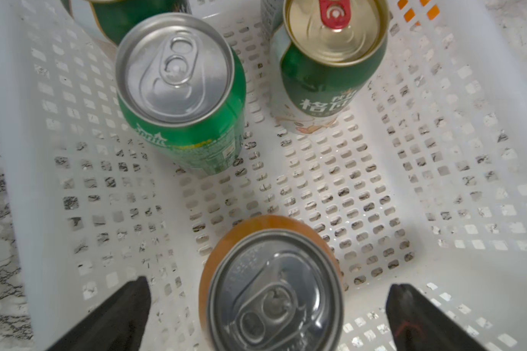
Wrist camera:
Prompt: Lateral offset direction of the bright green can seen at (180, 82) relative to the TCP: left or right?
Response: Left.

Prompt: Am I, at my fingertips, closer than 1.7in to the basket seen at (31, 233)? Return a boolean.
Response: False

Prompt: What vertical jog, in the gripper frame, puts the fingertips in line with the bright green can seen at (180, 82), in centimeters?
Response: 6cm up.

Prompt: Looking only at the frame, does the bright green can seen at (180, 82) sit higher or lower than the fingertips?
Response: Higher.

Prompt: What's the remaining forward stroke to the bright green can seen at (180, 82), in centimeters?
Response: 5cm.

